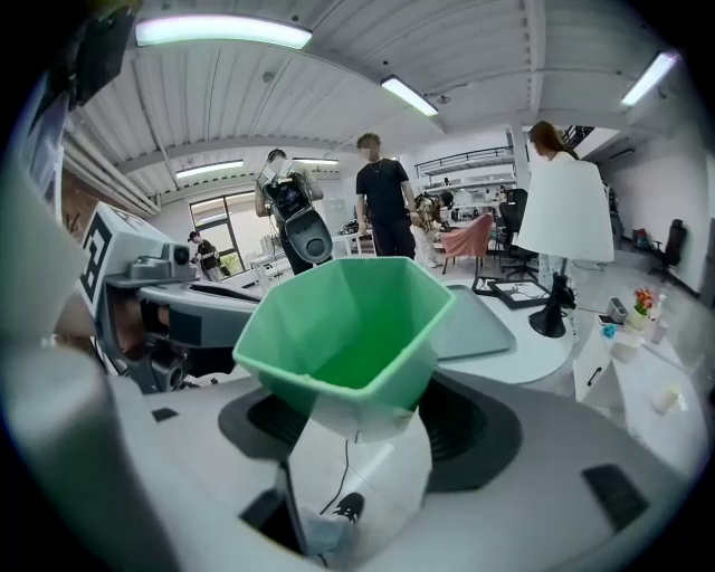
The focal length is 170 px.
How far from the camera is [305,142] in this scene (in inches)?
103.20

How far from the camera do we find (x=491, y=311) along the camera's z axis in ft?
1.250

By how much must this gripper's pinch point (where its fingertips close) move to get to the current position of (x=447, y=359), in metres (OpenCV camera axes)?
(0.175, 0.093, 0.187)

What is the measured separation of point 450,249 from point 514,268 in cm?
95.9

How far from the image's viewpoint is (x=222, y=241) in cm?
355.6

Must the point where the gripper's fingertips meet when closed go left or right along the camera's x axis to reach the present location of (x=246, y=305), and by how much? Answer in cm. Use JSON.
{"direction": "left", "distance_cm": 6.4}

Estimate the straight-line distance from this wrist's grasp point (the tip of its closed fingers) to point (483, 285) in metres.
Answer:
0.612

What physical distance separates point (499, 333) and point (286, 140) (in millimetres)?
3854

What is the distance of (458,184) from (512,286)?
11.087ft

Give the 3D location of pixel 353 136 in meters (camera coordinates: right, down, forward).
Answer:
(-0.154, -2.957, 2.736)

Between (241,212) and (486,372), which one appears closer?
(486,372)

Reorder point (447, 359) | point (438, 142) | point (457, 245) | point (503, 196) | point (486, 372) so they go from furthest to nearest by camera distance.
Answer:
1. point (438, 142)
2. point (503, 196)
3. point (457, 245)
4. point (447, 359)
5. point (486, 372)

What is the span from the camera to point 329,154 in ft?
10.527

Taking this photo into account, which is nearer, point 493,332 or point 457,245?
point 493,332

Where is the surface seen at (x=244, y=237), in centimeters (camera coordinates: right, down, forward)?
(-308.5, -124.6, 384.1)

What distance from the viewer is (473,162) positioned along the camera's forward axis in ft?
8.266

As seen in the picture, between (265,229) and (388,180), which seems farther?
(265,229)

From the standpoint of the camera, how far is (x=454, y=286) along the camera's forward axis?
0.566 meters

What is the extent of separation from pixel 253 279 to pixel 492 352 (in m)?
4.587

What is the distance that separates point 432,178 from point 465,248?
2234 mm

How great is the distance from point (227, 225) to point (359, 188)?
12.928 feet

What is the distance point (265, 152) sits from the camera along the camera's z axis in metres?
2.619

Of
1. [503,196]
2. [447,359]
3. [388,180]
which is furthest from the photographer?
[503,196]

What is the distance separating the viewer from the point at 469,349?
297 millimetres

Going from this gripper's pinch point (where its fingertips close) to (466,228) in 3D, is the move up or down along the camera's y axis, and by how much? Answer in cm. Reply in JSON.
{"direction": "up", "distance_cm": 79.2}

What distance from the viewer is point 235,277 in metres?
3.525

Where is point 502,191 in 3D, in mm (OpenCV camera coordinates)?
(2711, -1794, 2440)
